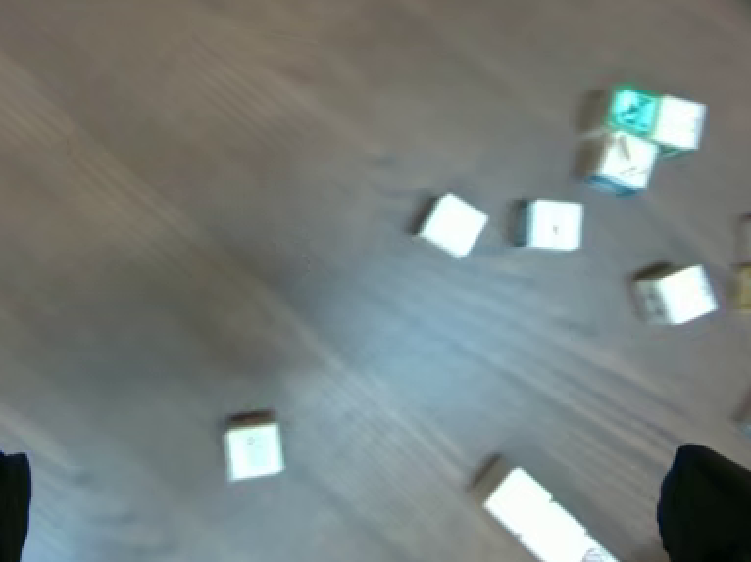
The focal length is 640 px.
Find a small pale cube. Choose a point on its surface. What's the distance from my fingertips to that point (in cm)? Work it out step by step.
Where the fingertips would meet: at (313, 482), depth ≈ 9.5 cm
Small pale cube: at (455, 224), depth ≈ 39.9 cm
Ahead = object depth − fingertip depth = 39.9 − 9.5 = 30.4 cm
Right of the fingertips ≈ 8.6 cm
Down from the fingertips ≈ -5.4 cm
Straight-line distance = √(ahead² + right² + down²) = √(30.4² + 8.6² + (-5.4)²) = 32.1 cm
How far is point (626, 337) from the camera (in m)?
0.434
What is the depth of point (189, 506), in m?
0.408
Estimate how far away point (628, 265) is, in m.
0.437
